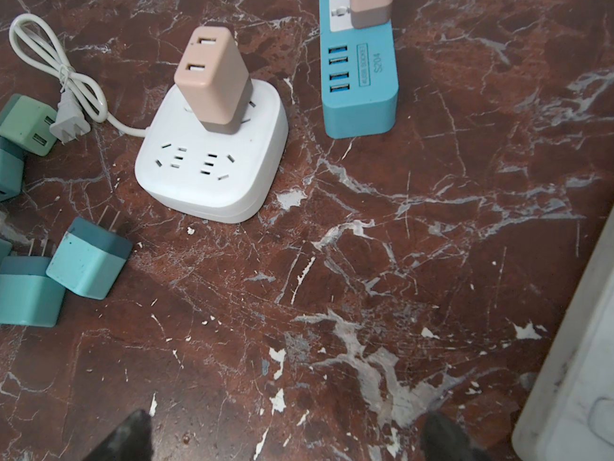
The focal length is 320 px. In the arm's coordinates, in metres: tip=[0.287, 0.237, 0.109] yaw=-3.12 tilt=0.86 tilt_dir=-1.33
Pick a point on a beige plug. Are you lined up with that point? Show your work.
Beige plug: pixel (214, 80)
Spot straight below the gripper: (320, 399)
Gap right in the image ≈ -0.044 m
Gap up in the image ≈ 0.161 m
Image right, in the arm's axes = (cos(yaw), sin(yaw)) = (cos(-3.12), sin(-3.12)) = (-1.000, -0.022)
Image up, in the arm's axes = (-sin(yaw), cos(yaw)) = (0.022, -1.000)
Move = gap right × image right + gap up × image up = -0.044 × (-1.000, -0.022) + 0.161 × (0.022, -1.000) = (0.048, -0.160) m
Goal = tip + move = (0.287, 0.237) + (0.048, -0.160) = (0.335, 0.077) m
Length of the move = √(0.048² + (-0.160)²) = 0.167 m
Lined up (within 0.02 m)? 0.167 ≥ 0.02, so no
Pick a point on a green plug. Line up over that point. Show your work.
Green plug: pixel (28, 123)
Spot straight below the gripper: (320, 399)
Gap right in the image ≈ -0.244 m
Gap up in the image ≈ 0.208 m
Image right, in the arm's axes = (cos(yaw), sin(yaw)) = (cos(-3.12), sin(-3.12)) = (-1.000, -0.022)
Image up, in the arm's axes = (-sin(yaw), cos(yaw)) = (0.022, -1.000)
Move = gap right × image right + gap up × image up = -0.244 × (-1.000, -0.022) + 0.208 × (0.022, -1.000) = (0.249, -0.203) m
Goal = tip + move = (0.287, 0.237) + (0.249, -0.203) = (0.536, 0.034) m
Length of the move = √(0.249² + (-0.203)²) = 0.321 m
Lined up already (within 0.02 m)? 0.321 ≥ 0.02, so no
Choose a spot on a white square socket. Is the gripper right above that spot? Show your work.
White square socket: pixel (214, 158)
Spot straight below the gripper: (320, 399)
Gap right in the image ≈ -0.061 m
Gap up in the image ≈ 0.142 m
Image right, in the arm's axes = (cos(yaw), sin(yaw)) = (cos(-3.12), sin(-3.12)) = (-1.000, -0.022)
Image up, in the arm's axes = (-sin(yaw), cos(yaw)) = (0.022, -1.000)
Move = gap right × image right + gap up × image up = -0.061 × (-1.000, -0.022) + 0.142 × (0.022, -1.000) = (0.064, -0.141) m
Goal = tip + move = (0.287, 0.237) + (0.064, -0.141) = (0.351, 0.096) m
Length of the move = √(0.064² + (-0.141)²) = 0.155 m
Lined up (within 0.02 m)? 0.155 ≥ 0.02, so no
